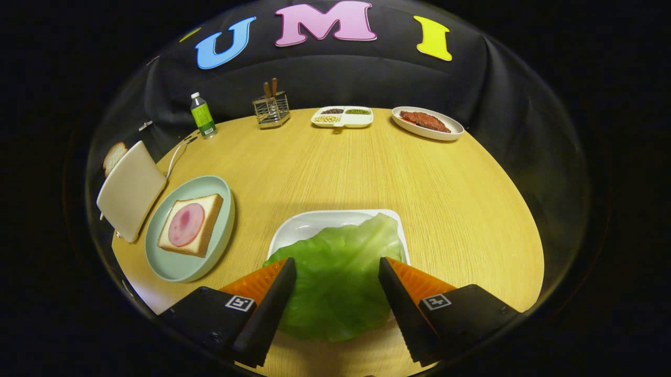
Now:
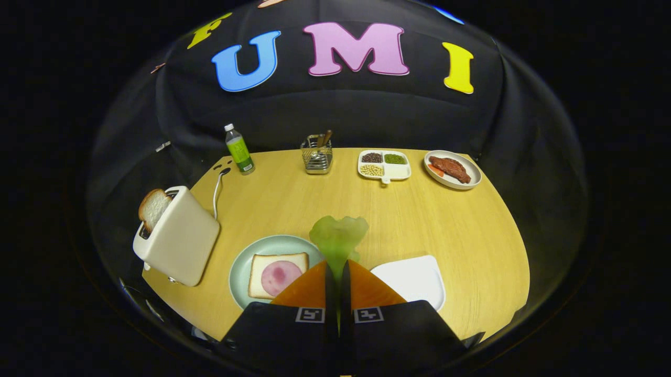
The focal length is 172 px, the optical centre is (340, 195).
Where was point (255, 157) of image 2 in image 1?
[221, 124]
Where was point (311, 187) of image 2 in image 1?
[259, 140]
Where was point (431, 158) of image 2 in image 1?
[401, 112]
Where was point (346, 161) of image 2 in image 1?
[305, 116]
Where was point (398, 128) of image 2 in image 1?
[367, 89]
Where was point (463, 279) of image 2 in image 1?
[446, 247]
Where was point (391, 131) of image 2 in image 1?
[360, 92]
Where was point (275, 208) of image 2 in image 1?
[217, 161]
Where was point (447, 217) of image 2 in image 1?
[417, 163]
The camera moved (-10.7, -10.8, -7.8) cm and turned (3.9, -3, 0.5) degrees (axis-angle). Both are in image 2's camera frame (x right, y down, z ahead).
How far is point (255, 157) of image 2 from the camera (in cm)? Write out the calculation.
Match in image 1: (221, 124)
Lens distortion: too large to triangulate
Depth by eye ~ 68.0 cm
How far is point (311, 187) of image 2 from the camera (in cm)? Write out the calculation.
Match in image 1: (259, 140)
Lens distortion: too large to triangulate
Depth by eye ~ 48.6 cm
